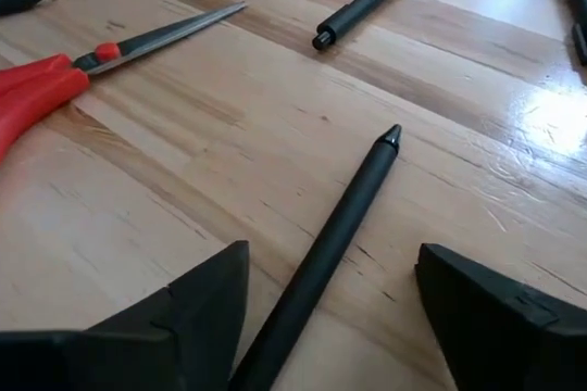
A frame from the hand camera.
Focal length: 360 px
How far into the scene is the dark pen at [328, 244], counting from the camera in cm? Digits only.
11
